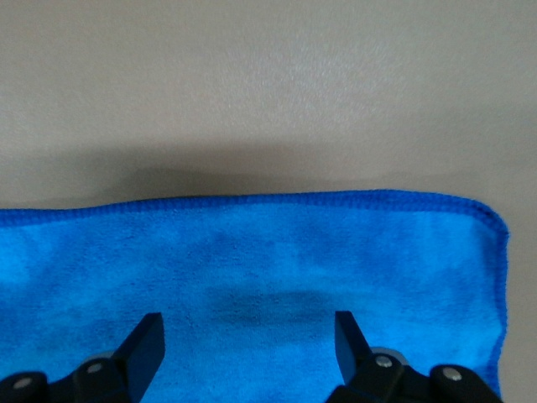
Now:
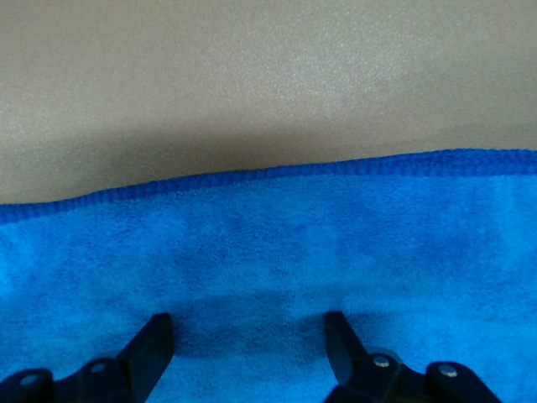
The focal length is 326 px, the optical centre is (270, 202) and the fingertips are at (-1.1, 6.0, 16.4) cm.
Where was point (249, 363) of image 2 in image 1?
[222, 350]
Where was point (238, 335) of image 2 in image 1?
[214, 326]
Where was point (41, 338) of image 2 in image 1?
[52, 319]
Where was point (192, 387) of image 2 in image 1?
[174, 365]
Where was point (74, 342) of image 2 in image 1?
[76, 323]
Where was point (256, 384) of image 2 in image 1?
[227, 367]
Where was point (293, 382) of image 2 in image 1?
[258, 364]
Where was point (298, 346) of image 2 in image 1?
[263, 334]
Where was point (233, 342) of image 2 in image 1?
[210, 332]
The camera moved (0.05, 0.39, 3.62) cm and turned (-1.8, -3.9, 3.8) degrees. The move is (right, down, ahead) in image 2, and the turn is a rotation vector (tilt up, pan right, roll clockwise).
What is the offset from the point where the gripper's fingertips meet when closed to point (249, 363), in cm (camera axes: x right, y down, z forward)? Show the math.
In image 1: (222, 350)
Lens distortion: small
Without the rotation = (222, 350) rotated by (1.8, 3.9, -3.8) degrees = (254, 339)
Shift in y = 339 - 363 = -24 px
Pixels from centre = 339 - 202 = 137 px
Depth = (focal length * move down - pixels from centre * move ahead) / shift = (326 * 0.39 - 137 * 3.62) / (-24) = (127.14 - 495.94) / (-24) = -368.8 / (-24) = 15.4 cm
Right of the camera = (x - centre x) * depth / focal length = (249 - 270) * 15.4 / 326 = -1.0 cm
Down from the camera = (y - centre y) * depth / focal length = (363 - 202) * 15.4 / 326 = 7.6 cm
From the fingertips = (right, down, depth) - fingertips = (-1.0, 7.6, 15.4) - (-1.1, 6.0, 16.4) = (0.1, 1.6, -1.0) cm
Between the fingers? maybe
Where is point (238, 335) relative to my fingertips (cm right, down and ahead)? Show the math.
In image 1: (214, 326)
Lens distortion: small
Without the rotation = (214, 326) rotated by (1.8, 3.9, -3.8) degrees = (245, 316)
Shift in y = 316 - 335 = -19 px
Pixels from centre = 316 - 202 = 114 px
Depth = (focal length * move down - pixels from centre * move ahead) / shift = (326 * 0.39 - 114 * 3.62) / (-19) = (127.14 - 412.68) / (-19) = -285.54 / (-19) = 15.0 cm
Right of the camera = (x - centre x) * depth / focal length = (238 - 270) * 15.0 / 326 = -1.5 cm
Down from the camera = (y - centre y) * depth / focal length = (335 - 202) * 15.0 / 326 = 6.1 cm
From the fingertips = (right, down, depth) - fingertips = (-1.5, 6.1, 15.0) - (-1.1, 6.0, 16.4) = (-0.4, 0.1, -1.4) cm
Between the fingers? yes
